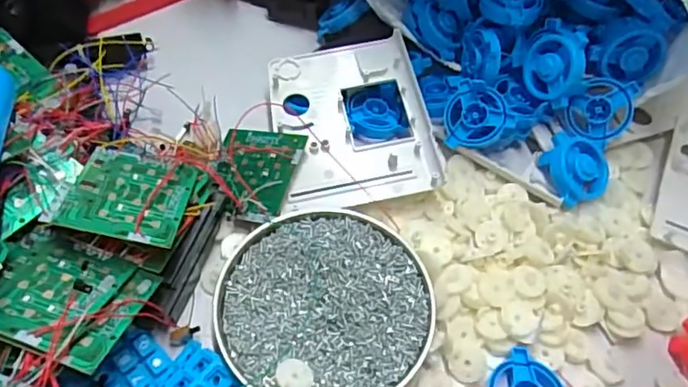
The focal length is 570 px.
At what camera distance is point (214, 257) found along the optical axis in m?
0.395

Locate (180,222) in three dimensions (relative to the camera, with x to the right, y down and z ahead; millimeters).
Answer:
(-100, 18, 348)

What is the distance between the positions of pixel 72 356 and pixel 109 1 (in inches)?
15.08

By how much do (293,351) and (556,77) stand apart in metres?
0.279

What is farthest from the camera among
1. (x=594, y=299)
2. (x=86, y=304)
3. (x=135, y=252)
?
(x=594, y=299)

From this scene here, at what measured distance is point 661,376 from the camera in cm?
36.5

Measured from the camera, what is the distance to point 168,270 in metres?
0.347

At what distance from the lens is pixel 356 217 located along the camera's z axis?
15.64 inches

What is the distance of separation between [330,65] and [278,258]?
0.564 feet

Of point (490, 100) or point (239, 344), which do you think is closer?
point (239, 344)

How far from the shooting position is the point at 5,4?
45.9 centimetres

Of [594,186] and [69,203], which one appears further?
[594,186]

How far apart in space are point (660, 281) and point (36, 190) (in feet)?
1.374

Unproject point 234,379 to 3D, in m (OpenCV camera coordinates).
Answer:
(-0.066, 0.111, 0.339)

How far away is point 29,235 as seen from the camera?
1.097ft

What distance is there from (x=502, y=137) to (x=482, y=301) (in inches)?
5.40

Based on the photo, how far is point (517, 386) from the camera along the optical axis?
0.347 m

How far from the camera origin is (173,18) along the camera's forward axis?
20.94 inches

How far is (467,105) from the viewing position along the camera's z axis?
1.454ft

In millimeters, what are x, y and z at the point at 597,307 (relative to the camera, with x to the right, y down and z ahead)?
(171, 77, 381)

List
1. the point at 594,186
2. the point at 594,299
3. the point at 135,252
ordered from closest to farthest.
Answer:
the point at 135,252 < the point at 594,299 < the point at 594,186

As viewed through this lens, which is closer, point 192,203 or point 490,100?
point 192,203

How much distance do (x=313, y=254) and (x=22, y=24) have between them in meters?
0.308
